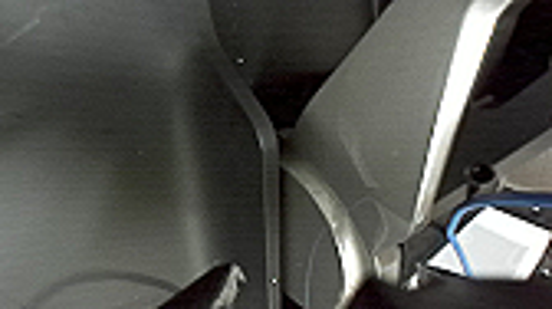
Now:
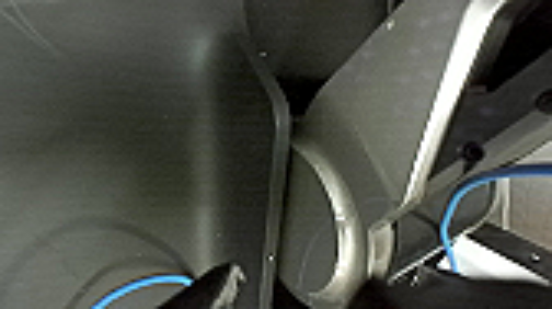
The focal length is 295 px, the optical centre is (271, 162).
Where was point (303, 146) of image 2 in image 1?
[292, 164]
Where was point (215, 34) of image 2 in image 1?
[181, 50]
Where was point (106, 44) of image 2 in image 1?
[58, 83]
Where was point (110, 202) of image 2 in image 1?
[94, 248]
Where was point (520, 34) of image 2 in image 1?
[524, 27]
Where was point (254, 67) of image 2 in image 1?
[231, 87]
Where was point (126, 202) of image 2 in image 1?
[112, 244]
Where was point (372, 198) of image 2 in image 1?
[372, 219]
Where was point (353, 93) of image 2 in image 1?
[341, 107]
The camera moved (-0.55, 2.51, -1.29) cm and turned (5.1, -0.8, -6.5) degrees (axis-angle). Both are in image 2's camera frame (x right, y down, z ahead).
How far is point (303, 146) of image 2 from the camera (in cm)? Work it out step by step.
Same point in image 1: (292, 164)
Lens distortion: small
Without the rotation = (292, 164) rotated by (-5.1, 0.8, 6.5) degrees = (294, 193)
Shift in y = 193 − 146 = 47 px
Pixels from centre = 193 − 162 = 31 px
Depth = (focal length × move down − pixels from centre × move ahead) / shift = (295 × 2.51 − 31 × (-1.29)) / 47 = (740.45 − (-39.99)) / 47 = 780.44 / 47 = 16.6 cm
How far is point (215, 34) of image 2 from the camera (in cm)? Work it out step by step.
Same point in image 1: (181, 50)
Lens distortion: small
Without the rotation = (181, 50) rotated by (-5.1, 0.8, 6.5) degrees = (199, 71)
Shift in y = 71 − 34 = 37 px
Pixels from centre = 71 − 162 = -91 px
Depth = (focal length × move down − pixels from centre × move ahead) / shift = (295 × 2.51 − (-91) × (-1.29)) / 37 = (740.45 − 117.39) / 37 = 623.06 / 37 = 16.8 cm
